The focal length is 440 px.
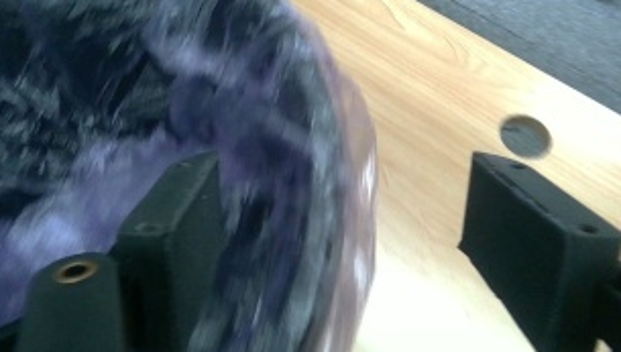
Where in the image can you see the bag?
(78, 68)

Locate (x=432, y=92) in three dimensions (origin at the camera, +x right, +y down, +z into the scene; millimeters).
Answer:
(126, -87, 456)

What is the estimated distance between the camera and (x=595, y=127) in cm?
43.9

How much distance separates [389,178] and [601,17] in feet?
4.263

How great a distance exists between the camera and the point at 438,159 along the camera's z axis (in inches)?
16.67

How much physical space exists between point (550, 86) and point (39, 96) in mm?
460

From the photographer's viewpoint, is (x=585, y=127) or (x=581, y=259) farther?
(x=585, y=127)

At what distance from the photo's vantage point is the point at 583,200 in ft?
1.333

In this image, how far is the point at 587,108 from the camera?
0.448 metres

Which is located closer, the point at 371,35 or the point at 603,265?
the point at 603,265

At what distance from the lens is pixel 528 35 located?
1288mm

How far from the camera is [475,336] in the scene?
1.173ft

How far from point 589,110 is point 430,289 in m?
0.254

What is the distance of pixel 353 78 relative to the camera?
0.463 metres

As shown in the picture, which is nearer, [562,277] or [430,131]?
[562,277]

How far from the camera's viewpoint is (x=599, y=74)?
4.025 feet

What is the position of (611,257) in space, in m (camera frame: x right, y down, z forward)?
(0.049, 0.013, 0.073)
